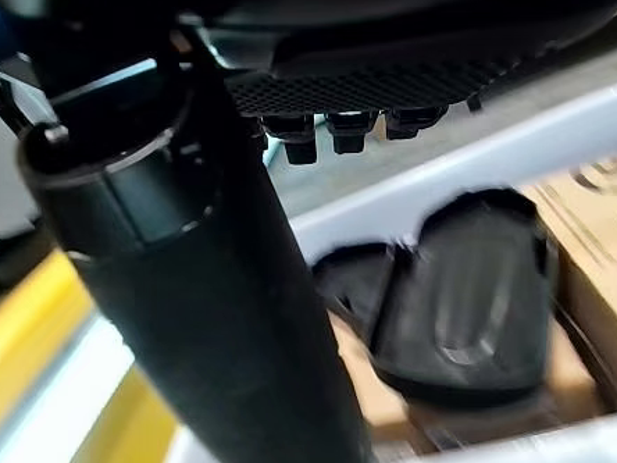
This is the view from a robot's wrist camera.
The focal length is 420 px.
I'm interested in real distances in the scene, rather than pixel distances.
The point at 277,448 and the point at 363,423: distance? approx 2.5 cm
the point at 245,305 or the point at 570,167 nearer to camera That's the point at 245,305.
Say the depth of the point at 171,323. Close to 6.1 cm.
distance camera the point at 277,448 7.9 cm.
Not the pixel distance, the real one: how far is the point at 278,398 from the point at 570,167? Best guess: 45.5 cm.
Is the point at 207,335 at less than 10 cm from the camera? (yes/no) Yes.
If I'm looking through this camera, how far away is the point at 363,423? Roughly 9.6 cm.
Give an estimate of the distance between the point at 171,323 and the point at 245,305. Looks like 1.1 cm.
